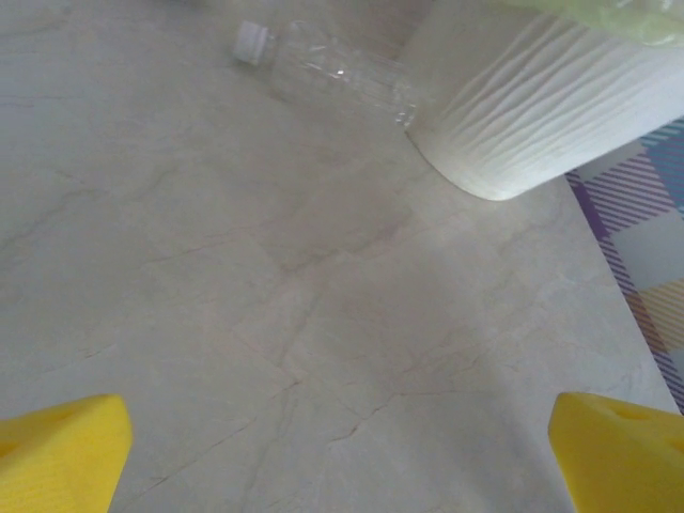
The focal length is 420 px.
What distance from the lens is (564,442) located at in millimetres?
89

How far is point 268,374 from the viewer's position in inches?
10.99

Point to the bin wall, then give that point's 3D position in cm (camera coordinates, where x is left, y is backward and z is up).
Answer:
(514, 119), at (-15.5, -36.1, 12.0)

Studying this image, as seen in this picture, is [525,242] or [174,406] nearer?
[174,406]

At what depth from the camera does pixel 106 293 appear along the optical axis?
24.9 centimetres

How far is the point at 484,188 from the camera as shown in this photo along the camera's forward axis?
17.62 inches

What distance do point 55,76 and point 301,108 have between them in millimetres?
189

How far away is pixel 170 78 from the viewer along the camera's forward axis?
12.77 inches

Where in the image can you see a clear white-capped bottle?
(332, 76)

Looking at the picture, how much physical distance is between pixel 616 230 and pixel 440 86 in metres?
0.400

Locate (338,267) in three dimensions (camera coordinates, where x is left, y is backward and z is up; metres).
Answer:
(-0.002, -0.338, -0.008)

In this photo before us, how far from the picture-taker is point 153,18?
337mm

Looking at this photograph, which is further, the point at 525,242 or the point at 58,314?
the point at 525,242

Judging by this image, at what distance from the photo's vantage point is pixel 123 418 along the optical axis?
90 mm

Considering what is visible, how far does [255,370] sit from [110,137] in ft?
0.612

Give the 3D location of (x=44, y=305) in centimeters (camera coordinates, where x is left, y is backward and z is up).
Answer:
(16.3, -23.2, -2.6)

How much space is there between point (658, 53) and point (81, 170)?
387mm

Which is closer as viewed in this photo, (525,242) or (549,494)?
(549,494)

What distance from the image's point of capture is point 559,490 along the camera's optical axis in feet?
1.203
